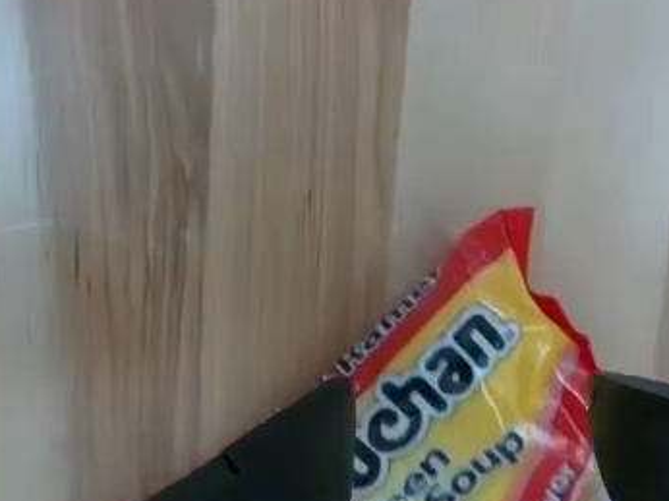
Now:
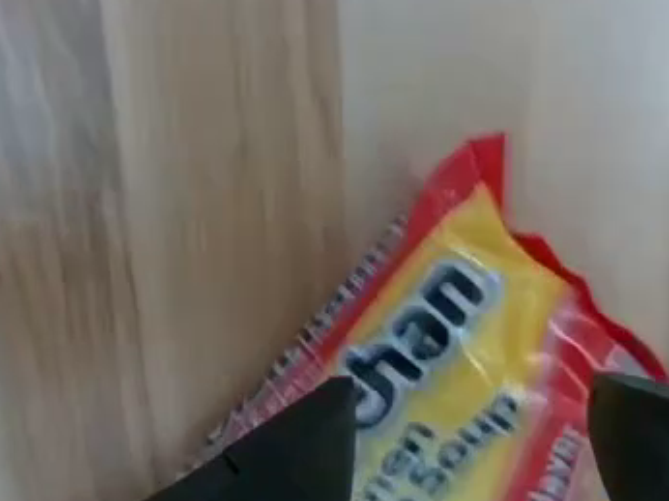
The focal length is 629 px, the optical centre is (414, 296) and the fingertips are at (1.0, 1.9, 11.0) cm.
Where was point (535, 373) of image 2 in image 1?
[540, 415]
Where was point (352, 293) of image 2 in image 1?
[389, 331]
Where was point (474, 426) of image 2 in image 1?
[485, 457]
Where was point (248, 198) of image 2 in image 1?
[308, 239]
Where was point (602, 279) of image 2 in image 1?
[602, 341]
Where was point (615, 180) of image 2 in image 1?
[618, 257]
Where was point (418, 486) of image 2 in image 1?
out of view
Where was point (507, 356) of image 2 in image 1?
[518, 398]
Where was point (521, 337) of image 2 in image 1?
[531, 382]
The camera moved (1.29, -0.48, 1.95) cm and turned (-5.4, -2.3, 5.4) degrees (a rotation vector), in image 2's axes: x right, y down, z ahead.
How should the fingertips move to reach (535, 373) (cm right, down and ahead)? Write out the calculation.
In image 1: (540, 415)
Lens distortion: small
Corrected for the turn = (540, 415) rotated by (5.4, 2.3, -5.4) degrees = (573, 342)
Parallax in x = 573 - 535 = 38 px
Pixels from centre = 573 - 414 = 159 px
Depth = (focal length * move right - pixels from centre * move ahead) / parallax = (629 * 1.29 - 159 * 1.95) / 38 = (811.41 - 310.05) / 38 = 501.36 / 38 = 13.2 cm
Right of the camera = (x - centre x) * depth / focal length = (535 - 414) * 13.2 / 629 = 2.5 cm
Down from the camera = (y - centre y) * depth / focal length = (373 - 296) * 13.2 / 629 = 1.6 cm
From the fingertips = (right, down, depth) - fingertips = (2.5, 1.6, 13.2) - (1.0, 1.9, 11.0) = (1.5, -0.3, 2.2) cm
Would closing now pinch that exact spot? no
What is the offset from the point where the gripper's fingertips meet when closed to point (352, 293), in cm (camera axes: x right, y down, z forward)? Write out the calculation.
In image 1: (389, 331)
Lens distortion: small
Corrected for the turn = (389, 331) rotated by (5.4, 2.3, -5.4) degrees = (415, 273)
Parallax in x = 415 - 352 = 63 px
Pixels from centre = 415 - 414 = 1 px
Depth = (focal length * move right - pixels from centre * move ahead) / parallax = (629 * 1.29 - 1 * 1.95) / 63 = (811.41 - 1.95) / 63 = 809.46 / 63 = 12.8 cm
Right of the camera = (x - centre x) * depth / focal length = (352 - 414) * 12.8 / 629 = -1.3 cm
Down from the camera = (y - centre y) * depth / focal length = (293 - 296) * 12.8 / 629 = -0.1 cm
From the fingertips = (right, down, depth) - fingertips = (-1.3, -0.1, 12.8) - (1.0, 1.9, 11.0) = (-2.3, -2.0, 1.8) cm
Would closing now pinch that exact spot? no
